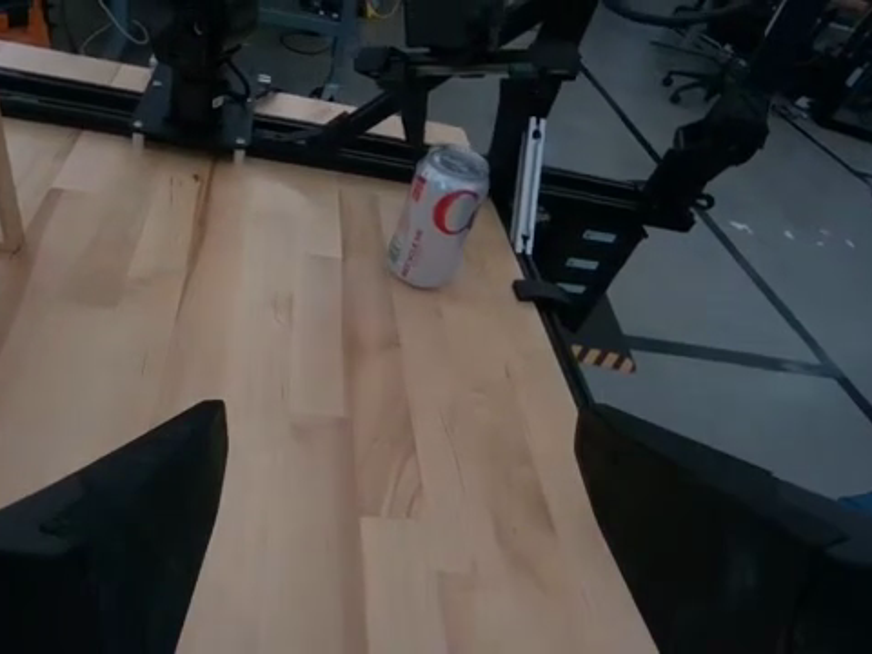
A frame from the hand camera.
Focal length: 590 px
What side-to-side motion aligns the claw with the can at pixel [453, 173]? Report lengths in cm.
6.4 to the right
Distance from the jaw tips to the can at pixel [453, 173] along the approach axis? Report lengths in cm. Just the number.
41.0
